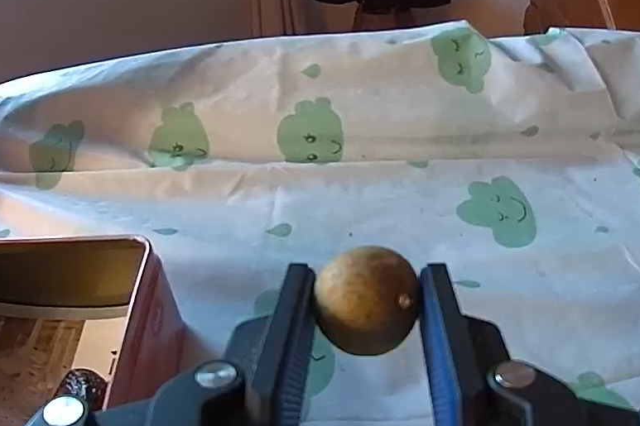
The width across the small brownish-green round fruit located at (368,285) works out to 2 cm.
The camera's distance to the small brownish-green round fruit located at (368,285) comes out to 10 cm.
